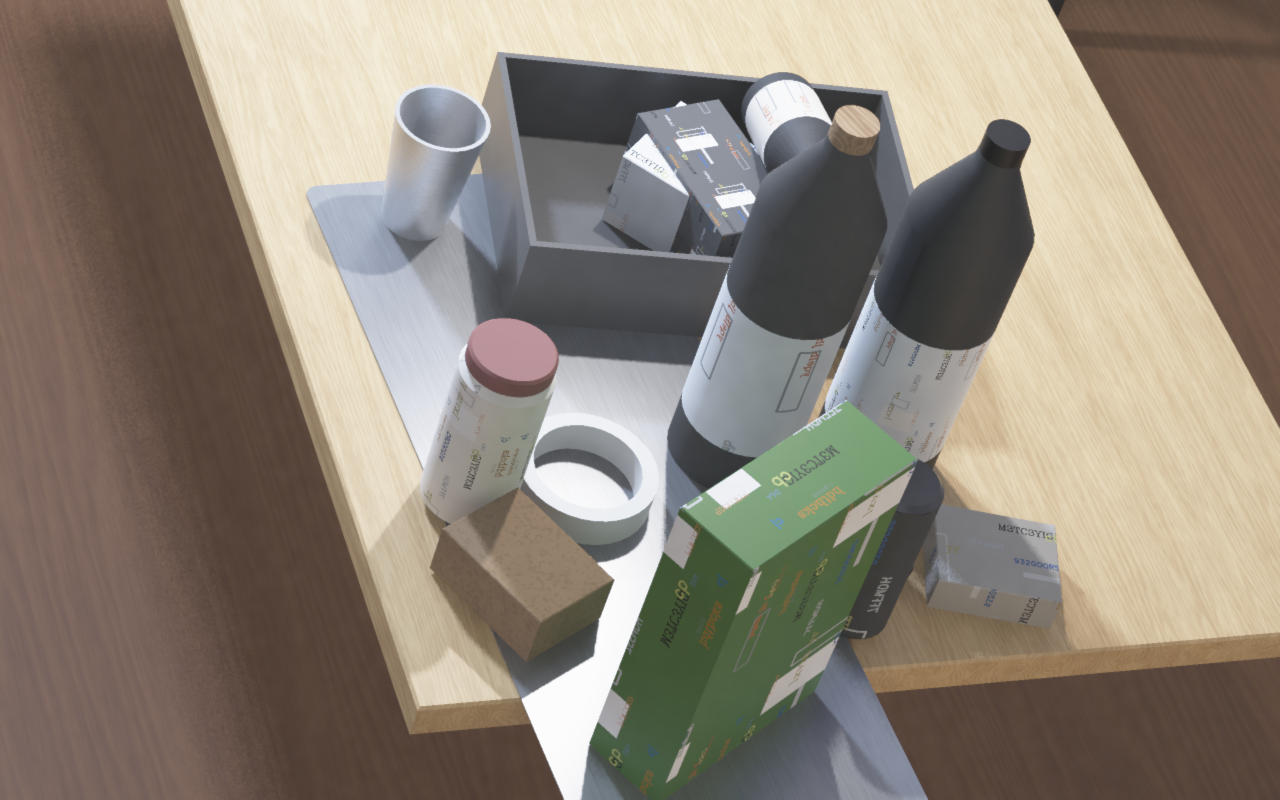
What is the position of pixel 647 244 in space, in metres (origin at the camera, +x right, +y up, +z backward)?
(0.005, 0.113, -2.782)

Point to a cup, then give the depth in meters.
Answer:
(430, 158), 2.664 meters

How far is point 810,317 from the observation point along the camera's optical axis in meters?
2.52

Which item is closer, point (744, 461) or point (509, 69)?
point (744, 461)

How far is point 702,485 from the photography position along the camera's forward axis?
2.63m

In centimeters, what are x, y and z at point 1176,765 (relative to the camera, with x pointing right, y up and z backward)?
(53.0, -36.1, -379.9)

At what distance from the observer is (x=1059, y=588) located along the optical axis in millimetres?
2615

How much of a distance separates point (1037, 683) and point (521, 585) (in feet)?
4.74

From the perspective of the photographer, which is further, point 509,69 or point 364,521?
point 509,69

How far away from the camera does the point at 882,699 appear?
376.0cm

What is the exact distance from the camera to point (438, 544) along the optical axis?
8.202ft

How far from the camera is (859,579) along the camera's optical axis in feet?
8.01

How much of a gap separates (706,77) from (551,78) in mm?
115

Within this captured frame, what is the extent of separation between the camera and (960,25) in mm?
3068

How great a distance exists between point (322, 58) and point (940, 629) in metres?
0.65

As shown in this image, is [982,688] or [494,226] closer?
[494,226]

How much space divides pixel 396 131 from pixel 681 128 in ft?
0.74

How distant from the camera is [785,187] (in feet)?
8.13
